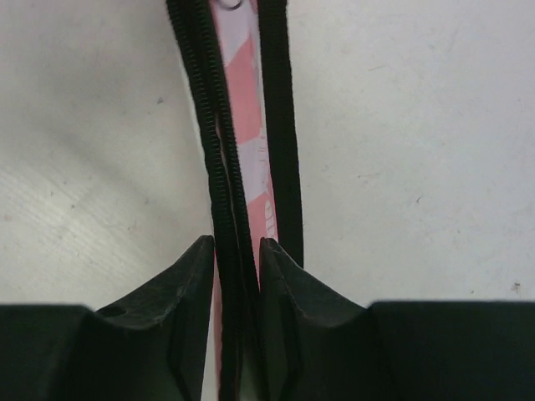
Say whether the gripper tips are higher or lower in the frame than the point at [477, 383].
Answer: Higher.
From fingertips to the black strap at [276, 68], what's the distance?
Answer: ~21.9 centimetres.
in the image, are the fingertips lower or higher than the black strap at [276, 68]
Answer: Lower.
